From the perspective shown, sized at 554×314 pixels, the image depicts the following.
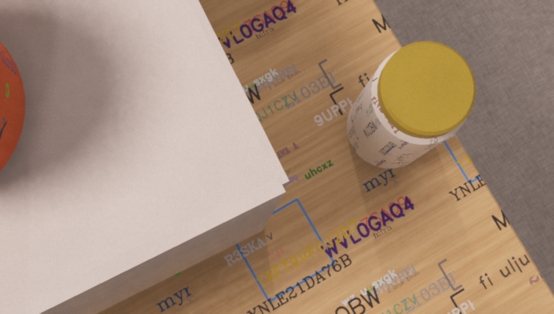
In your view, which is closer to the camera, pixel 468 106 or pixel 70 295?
pixel 70 295

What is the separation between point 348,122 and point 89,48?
300 millimetres

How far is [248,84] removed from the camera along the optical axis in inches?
24.83

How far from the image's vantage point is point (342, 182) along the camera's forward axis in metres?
0.62

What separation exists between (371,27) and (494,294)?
229 millimetres

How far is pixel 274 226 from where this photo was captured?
2.018 feet

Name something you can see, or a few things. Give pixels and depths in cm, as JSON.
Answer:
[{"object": "jar", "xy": [411, 104], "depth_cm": 49.4}]

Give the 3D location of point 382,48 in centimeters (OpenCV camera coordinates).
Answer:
(8.4, -8.7, 64.1)

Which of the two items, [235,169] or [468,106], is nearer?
[235,169]

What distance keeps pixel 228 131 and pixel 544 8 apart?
4.622 feet

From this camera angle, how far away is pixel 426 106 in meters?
0.49

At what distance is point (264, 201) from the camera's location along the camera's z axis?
13.44 inches

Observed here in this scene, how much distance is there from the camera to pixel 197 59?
350 mm

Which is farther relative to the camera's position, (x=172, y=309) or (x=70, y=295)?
(x=172, y=309)

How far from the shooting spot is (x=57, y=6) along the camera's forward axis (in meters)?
0.35

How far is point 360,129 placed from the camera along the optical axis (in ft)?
1.87

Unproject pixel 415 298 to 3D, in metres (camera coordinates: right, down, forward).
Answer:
(0.105, 0.108, 0.613)

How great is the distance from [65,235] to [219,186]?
6.7 cm
